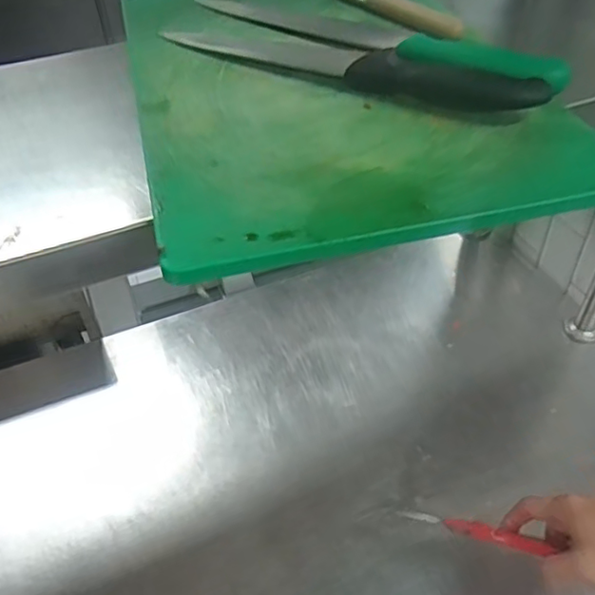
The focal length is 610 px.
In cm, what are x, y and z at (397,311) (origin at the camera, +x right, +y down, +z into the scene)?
(14.0, 1.9, 84.8)

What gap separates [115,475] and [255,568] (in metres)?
0.203

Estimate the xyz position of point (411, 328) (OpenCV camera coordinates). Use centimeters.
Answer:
(15.4, 4.2, 82.4)

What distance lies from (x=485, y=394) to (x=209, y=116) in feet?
1.610

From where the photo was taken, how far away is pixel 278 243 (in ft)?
1.128

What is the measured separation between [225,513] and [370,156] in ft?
1.367

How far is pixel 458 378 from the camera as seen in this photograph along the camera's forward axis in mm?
762

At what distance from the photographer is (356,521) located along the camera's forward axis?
61.6 cm

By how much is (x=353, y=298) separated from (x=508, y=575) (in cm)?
41.1

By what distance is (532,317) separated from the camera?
33.28 inches

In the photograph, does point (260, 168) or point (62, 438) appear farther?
point (62, 438)

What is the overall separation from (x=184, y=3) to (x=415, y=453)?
0.539 m

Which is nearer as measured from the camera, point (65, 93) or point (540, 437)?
point (65, 93)

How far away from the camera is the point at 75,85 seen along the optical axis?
0.525 meters

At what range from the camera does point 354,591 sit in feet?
1.853

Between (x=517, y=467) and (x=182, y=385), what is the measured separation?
41.2cm

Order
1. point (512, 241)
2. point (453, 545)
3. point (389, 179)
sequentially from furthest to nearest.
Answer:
point (512, 241) > point (453, 545) > point (389, 179)

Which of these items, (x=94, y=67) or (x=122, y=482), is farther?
(x=122, y=482)

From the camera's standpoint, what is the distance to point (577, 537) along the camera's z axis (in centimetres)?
47.1

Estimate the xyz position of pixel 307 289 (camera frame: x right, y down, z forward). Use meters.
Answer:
(0.015, -0.012, 0.880)

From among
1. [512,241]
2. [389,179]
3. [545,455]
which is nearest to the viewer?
[389,179]

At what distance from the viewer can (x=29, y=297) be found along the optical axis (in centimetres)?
79.3

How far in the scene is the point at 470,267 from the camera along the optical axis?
939 millimetres
